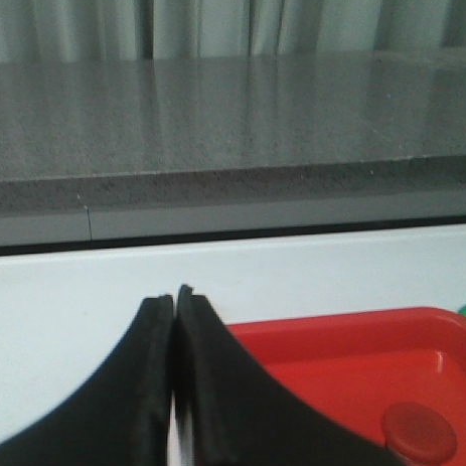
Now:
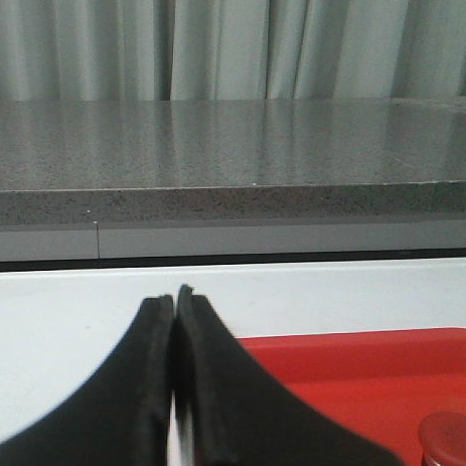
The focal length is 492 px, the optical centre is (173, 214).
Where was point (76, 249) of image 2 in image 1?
[69, 232]
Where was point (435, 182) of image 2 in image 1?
[409, 157]
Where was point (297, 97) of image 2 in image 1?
[280, 52]
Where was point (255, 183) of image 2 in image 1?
[238, 164]
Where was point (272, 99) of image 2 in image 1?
[255, 55]
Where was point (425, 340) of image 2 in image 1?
[394, 319]
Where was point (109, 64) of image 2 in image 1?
[88, 23]
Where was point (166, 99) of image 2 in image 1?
[148, 57]
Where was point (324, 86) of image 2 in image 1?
[308, 39]
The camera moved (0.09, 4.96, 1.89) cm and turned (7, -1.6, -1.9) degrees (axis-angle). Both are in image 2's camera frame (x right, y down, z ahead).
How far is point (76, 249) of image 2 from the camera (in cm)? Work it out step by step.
In image 1: (69, 232)
Lens distortion: small
Without the rotation = (69, 232) rotated by (-7, 1.6, 1.9) degrees = (81, 289)
Shift in y = 289 - 249 = 40 px
Pixels from centre = 289 - 214 = 75 px
Depth = (focal length * move down - pixels from centre * move ahead) / shift = (492 * 4.96 - 75 * 1.89) / 40 = (2440.32 - 141.75) / 40 = 2298.57 / 40 = 57.5 cm
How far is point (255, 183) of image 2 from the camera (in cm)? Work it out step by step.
In image 1: (238, 164)
Lens distortion: small
Without the rotation = (238, 164) rotated by (-7, 1.6, 1.9) degrees = (252, 227)
Shift in y = 227 - 183 = 44 px
Pixels from centre = 227 - 214 = 13 px
Depth = (focal length * move down - pixels from centre * move ahead) / shift = (492 * 4.96 - 13 * 1.89) / 44 = (2440.32 - 24.57) / 44 = 2415.75 / 44 = 54.9 cm
